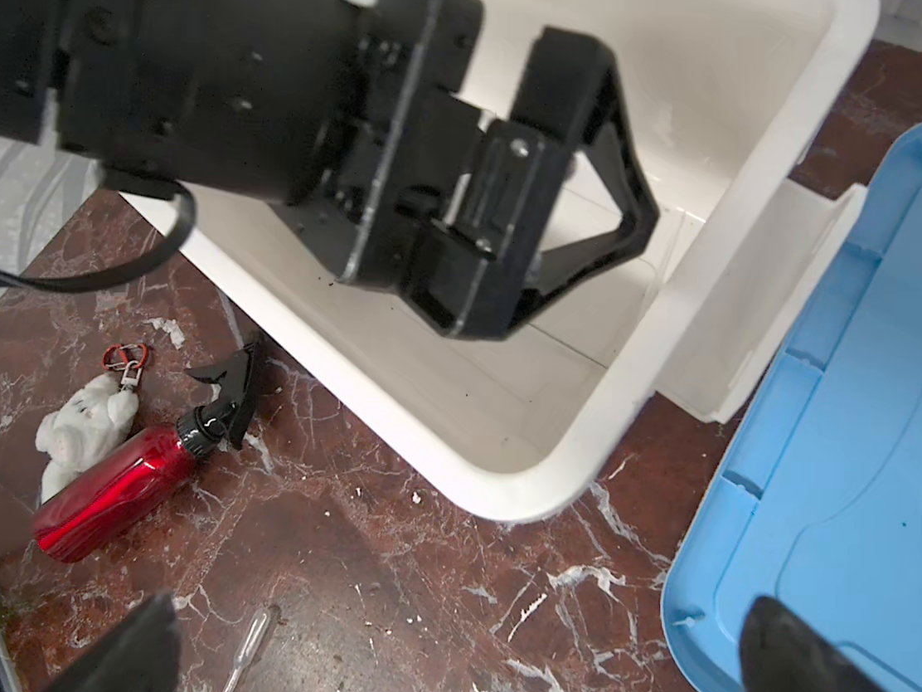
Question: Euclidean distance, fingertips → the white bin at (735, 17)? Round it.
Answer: 26 centimeters

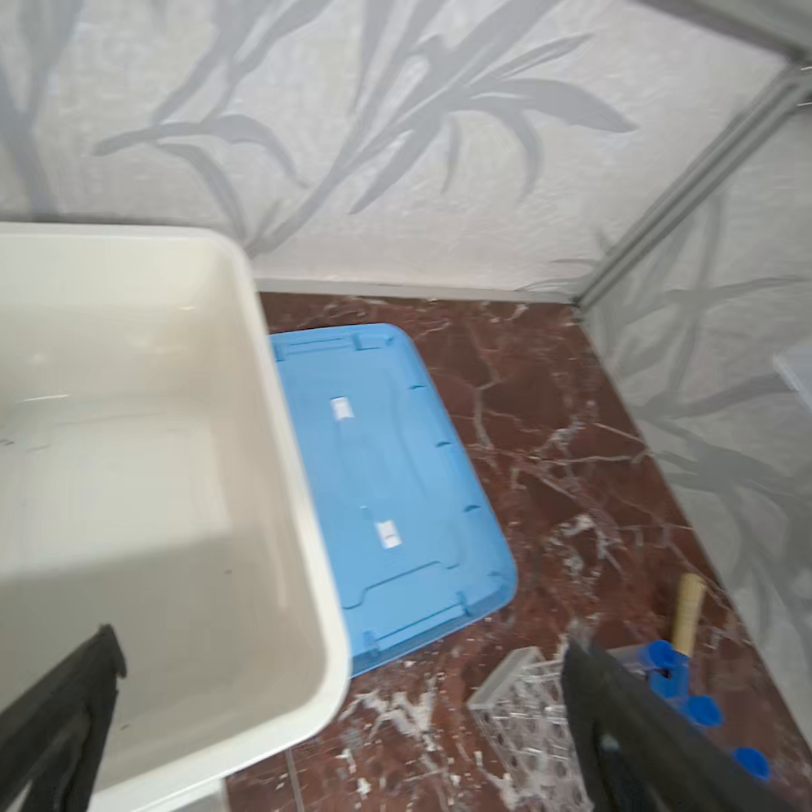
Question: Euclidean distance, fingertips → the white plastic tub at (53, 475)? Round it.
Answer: 39 centimeters

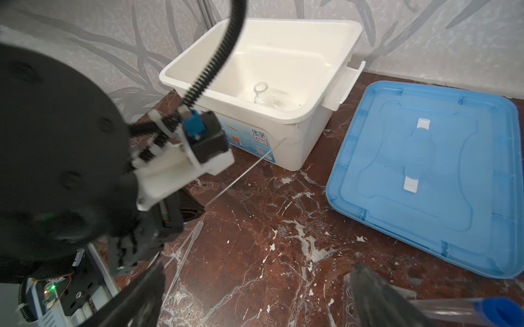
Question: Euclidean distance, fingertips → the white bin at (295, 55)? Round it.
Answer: 42 centimeters

